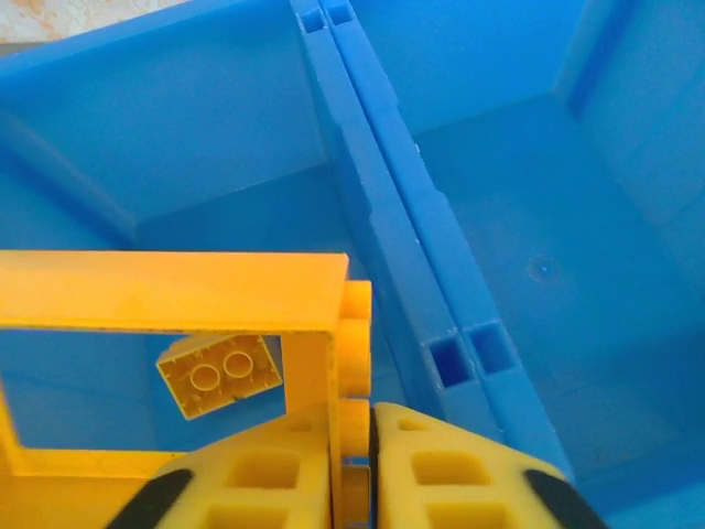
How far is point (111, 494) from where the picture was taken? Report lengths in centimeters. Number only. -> 10.7
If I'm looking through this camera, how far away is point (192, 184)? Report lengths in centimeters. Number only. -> 24.7
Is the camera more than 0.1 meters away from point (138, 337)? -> yes
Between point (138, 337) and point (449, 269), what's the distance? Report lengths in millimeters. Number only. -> 183
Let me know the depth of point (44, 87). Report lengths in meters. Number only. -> 0.175
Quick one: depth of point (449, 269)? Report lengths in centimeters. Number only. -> 11.4
